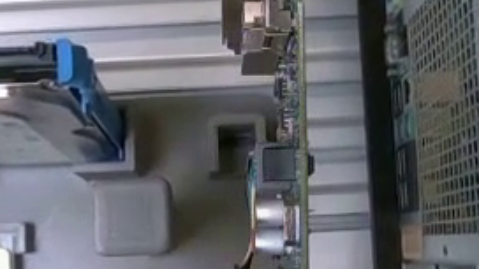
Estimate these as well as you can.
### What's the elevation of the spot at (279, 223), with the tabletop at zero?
23.6 cm

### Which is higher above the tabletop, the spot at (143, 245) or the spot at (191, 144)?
The spot at (143, 245)

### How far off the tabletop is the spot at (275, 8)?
22.5 cm

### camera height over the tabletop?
39.6 cm

